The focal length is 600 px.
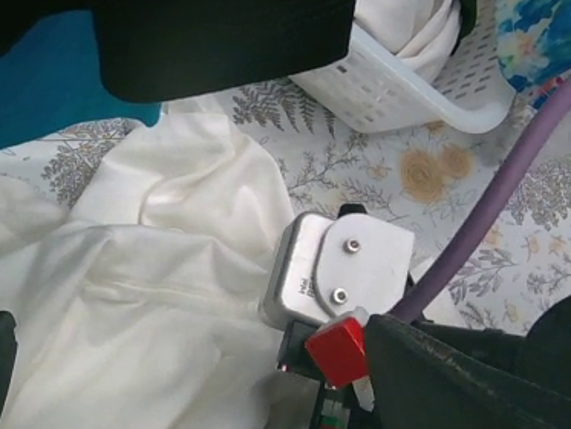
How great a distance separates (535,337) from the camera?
0.190 m

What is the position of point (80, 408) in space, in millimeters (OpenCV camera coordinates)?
(-92, 87, 256)

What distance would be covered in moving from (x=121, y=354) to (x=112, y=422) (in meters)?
0.033

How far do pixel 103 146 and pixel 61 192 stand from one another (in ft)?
0.137

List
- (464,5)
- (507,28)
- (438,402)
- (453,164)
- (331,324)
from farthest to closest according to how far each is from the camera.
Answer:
(453,164), (464,5), (507,28), (331,324), (438,402)

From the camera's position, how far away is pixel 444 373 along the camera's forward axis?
4.21 inches

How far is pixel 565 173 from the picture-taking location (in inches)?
23.19

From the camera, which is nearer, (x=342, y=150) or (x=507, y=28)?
(x=507, y=28)

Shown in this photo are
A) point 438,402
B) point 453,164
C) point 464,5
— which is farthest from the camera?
point 453,164

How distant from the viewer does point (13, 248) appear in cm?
32.4

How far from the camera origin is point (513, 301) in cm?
51.0

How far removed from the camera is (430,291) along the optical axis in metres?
0.189

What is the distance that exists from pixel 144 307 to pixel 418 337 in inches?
7.48

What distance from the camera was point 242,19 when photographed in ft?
0.446

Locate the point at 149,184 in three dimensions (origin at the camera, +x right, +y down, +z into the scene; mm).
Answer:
(-84, -18, 365)

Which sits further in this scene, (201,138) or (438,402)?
(201,138)

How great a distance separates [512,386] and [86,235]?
21.5 centimetres

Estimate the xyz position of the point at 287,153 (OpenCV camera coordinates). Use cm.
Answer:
(0.0, -4.3, 43.9)

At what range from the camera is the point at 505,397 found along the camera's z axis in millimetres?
95

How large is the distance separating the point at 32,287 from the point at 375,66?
0.227m

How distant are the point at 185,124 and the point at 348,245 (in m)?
0.180

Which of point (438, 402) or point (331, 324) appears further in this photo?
point (331, 324)

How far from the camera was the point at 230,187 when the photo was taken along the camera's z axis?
14.41 inches
